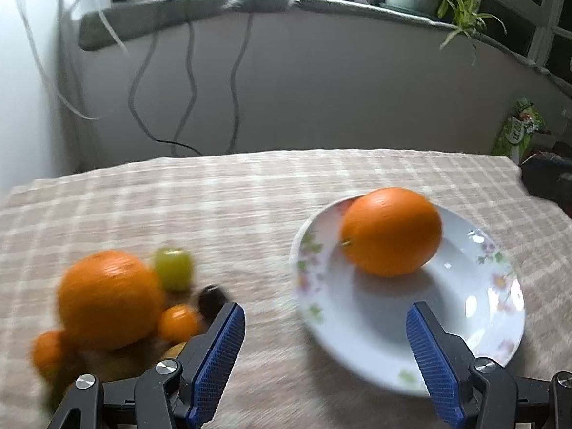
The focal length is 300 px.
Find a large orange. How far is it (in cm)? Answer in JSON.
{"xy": [392, 229], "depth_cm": 19.2}
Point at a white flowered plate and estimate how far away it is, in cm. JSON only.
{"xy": [354, 313], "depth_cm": 19.9}
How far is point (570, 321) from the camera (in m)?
0.216
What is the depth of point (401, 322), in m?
0.202
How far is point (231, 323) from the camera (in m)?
0.103
